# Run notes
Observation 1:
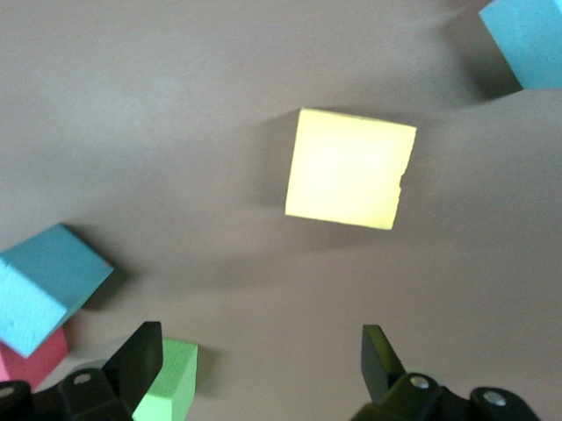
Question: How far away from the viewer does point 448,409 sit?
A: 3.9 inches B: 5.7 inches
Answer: A

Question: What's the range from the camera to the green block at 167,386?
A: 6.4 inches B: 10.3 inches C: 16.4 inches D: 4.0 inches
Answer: B

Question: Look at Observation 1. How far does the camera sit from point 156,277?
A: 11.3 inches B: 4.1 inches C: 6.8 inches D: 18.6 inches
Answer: A

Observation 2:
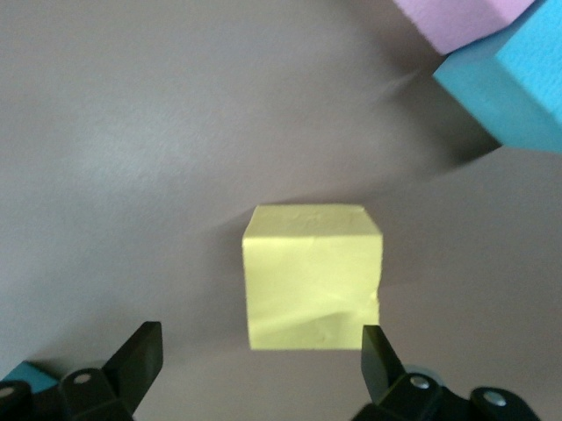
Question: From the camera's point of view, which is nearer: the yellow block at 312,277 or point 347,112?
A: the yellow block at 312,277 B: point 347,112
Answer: A

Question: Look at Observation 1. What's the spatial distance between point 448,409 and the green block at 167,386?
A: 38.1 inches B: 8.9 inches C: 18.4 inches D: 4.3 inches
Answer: B

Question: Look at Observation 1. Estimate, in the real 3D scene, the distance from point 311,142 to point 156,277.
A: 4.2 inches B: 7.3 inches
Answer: B

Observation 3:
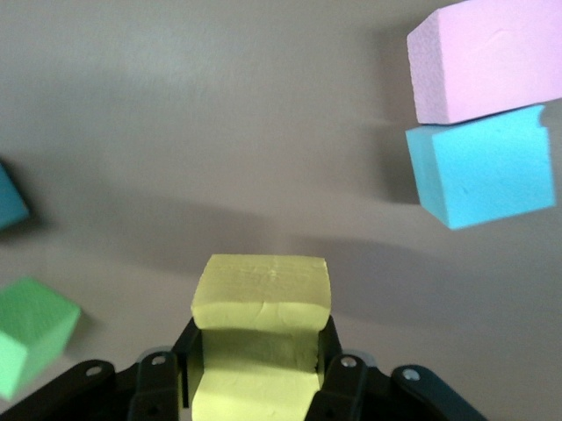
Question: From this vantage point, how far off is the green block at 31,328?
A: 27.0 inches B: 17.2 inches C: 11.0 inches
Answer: C

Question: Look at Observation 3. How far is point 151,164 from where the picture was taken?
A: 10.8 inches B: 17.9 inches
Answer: A

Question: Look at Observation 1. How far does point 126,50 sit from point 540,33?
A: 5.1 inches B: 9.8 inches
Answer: B

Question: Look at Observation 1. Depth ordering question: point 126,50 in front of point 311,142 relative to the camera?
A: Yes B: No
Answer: B

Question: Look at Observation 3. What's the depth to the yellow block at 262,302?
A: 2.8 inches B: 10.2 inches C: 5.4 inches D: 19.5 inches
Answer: C

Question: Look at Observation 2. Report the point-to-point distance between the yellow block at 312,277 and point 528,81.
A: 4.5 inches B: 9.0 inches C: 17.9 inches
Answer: A

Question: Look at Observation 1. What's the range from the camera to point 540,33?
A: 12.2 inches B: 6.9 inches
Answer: B

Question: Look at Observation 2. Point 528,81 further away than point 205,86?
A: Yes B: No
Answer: B

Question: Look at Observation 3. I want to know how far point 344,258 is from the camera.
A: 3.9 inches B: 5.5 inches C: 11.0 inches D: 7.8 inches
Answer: C

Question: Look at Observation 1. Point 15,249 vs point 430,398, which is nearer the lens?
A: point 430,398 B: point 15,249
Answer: A

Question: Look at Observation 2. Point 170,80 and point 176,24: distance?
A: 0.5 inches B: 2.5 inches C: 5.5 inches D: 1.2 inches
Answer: D

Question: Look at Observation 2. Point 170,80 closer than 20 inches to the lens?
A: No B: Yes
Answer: B

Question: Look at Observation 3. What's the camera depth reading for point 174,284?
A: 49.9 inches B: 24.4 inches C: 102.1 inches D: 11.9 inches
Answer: D

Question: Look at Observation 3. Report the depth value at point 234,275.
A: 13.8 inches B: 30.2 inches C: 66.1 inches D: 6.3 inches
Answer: D

